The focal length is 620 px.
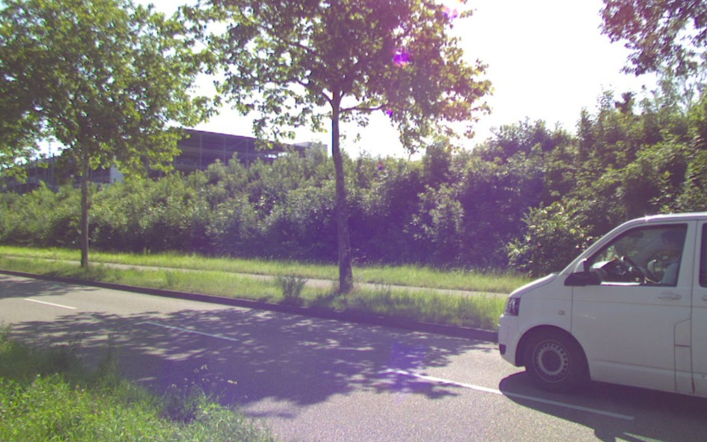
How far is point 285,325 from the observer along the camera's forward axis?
1141cm

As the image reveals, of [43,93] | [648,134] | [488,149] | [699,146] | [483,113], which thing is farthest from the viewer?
[488,149]

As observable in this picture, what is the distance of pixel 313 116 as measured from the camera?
1834cm

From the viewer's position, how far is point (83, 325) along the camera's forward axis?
438 inches

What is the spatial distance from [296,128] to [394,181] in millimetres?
13727

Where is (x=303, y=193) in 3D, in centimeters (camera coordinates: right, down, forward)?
(-250, -131, 3128)

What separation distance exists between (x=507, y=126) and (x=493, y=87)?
17.1 m

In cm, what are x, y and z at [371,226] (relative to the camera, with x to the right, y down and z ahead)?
(82, 25, 2890)

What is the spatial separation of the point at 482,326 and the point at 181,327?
521 centimetres

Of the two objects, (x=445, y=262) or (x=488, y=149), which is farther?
(x=488, y=149)

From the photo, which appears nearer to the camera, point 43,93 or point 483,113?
point 483,113

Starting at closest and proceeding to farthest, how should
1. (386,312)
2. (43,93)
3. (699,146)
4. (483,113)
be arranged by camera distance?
(386,312)
(483,113)
(43,93)
(699,146)

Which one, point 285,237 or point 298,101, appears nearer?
point 298,101

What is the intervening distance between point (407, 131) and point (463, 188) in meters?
11.3

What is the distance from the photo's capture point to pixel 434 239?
86.9 feet

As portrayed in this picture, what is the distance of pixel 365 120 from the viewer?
1812 centimetres

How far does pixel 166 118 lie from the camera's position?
84.5ft

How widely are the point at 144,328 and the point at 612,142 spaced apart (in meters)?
23.6

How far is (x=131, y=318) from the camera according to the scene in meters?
12.3

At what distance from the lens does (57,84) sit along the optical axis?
23.0 m

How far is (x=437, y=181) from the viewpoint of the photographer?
1255 inches

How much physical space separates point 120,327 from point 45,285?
11.2 metres

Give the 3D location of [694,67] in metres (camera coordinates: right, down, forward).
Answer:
(9.48, -4.12, 17.20)
